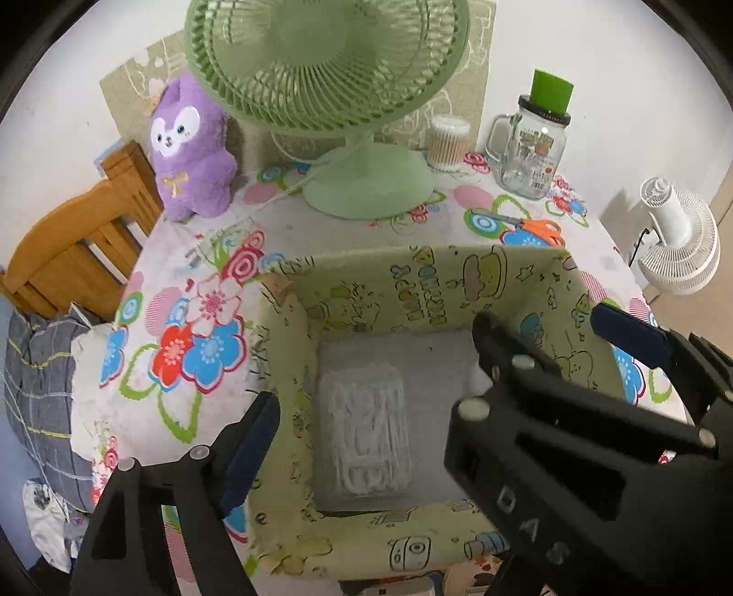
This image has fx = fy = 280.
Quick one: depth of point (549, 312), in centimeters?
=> 17.1
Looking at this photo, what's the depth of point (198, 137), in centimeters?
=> 24.8
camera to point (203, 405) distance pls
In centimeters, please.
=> 20.8
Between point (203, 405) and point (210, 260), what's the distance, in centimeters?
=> 17.3
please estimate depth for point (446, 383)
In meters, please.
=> 0.204
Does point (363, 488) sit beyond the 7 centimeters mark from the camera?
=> yes
